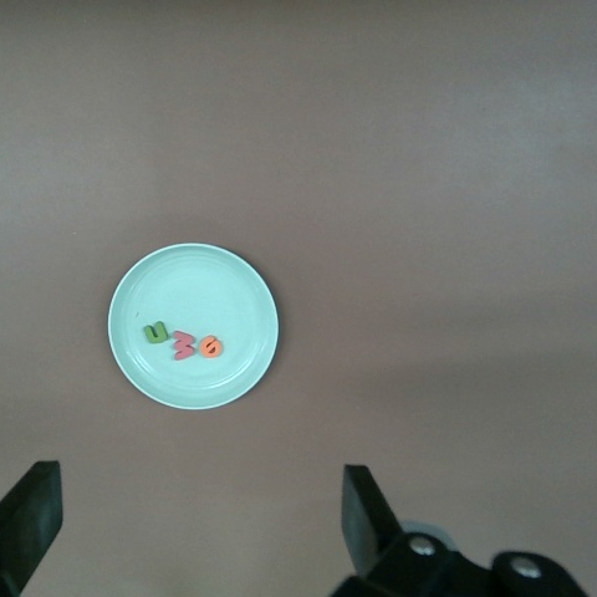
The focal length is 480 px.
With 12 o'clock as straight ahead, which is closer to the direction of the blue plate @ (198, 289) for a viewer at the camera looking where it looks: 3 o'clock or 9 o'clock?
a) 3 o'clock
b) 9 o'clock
b
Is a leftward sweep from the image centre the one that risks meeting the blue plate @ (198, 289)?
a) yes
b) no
a
